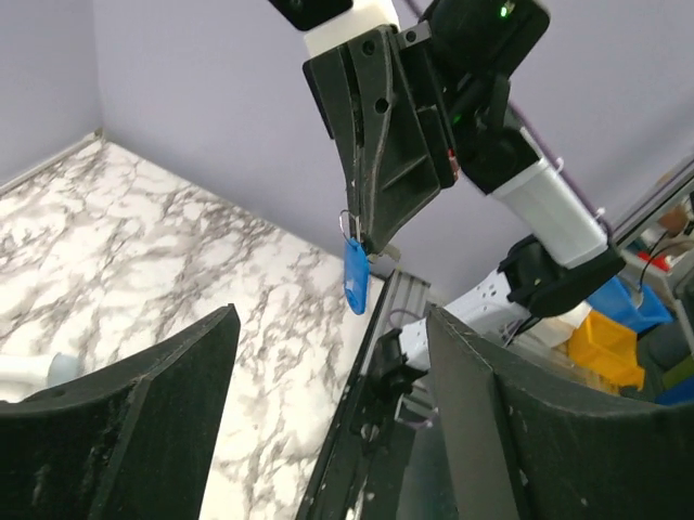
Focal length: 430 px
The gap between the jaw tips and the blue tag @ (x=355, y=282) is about 74 millimeters.
